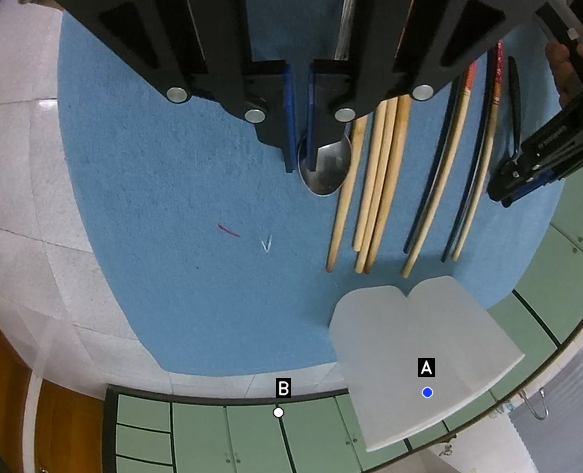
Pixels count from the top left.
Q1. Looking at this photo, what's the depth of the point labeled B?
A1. Close to 145.9 cm.

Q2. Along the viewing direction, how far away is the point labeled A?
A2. That's 11.2 cm.

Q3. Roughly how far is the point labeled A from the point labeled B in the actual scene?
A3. 178.0 cm

